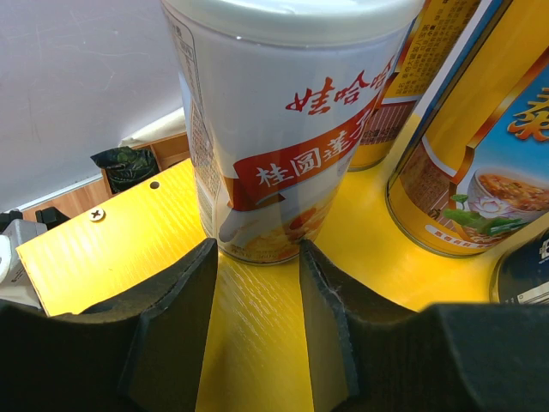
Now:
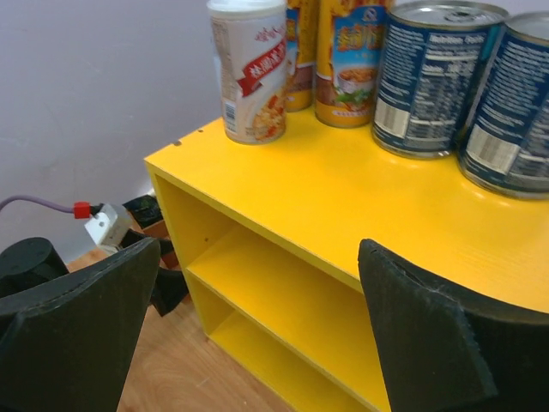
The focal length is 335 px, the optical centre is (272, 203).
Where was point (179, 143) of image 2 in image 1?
[100, 215]
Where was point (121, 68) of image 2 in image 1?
out of view
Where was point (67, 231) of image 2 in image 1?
[23, 169]
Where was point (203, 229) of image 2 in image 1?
hidden
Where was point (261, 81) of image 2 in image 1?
[282, 191]
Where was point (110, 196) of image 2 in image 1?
[82, 134]
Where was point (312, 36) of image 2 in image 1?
[443, 44]
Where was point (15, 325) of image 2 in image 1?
on the gripper
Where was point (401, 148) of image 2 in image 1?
out of view
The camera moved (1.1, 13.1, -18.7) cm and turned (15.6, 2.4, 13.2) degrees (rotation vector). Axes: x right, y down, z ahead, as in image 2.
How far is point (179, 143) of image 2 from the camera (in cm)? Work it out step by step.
Same point in image 1: (100, 215)
Lens distortion: small
With the camera's turn undone = (100, 215) rotated by (-15.6, -2.4, -13.2) degrees = (89, 356)
Shift in y = 356 - 143 = 213 px
Pixels from centre = 356 - 203 = 153 px
Depth = (focal length * move down - pixels from centre * move ahead) / shift = (335 * 13.1 - 153 * (-18.7)) / 213 = (4388.5 - (-2861.1)) / 213 = 7249.6 / 213 = 34.0 cm
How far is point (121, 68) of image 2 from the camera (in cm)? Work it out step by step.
Same point in image 1: out of view, so can't triangulate
Estimated depth: about 64.1 cm
